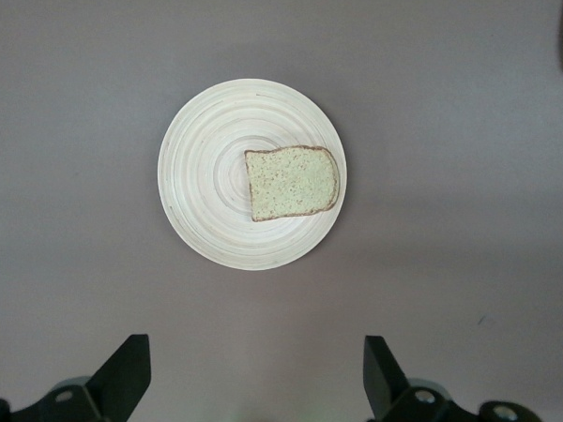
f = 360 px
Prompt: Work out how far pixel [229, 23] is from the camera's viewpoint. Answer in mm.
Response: roughly 580 millimeters

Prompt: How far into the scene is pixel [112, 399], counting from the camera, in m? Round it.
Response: roughly 0.12 meters

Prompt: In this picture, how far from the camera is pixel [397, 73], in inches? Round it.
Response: roughly 23 inches

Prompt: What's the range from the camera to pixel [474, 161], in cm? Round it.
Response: roughly 59 centimeters

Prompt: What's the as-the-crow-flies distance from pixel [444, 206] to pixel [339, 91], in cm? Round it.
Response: roughly 26 centimeters

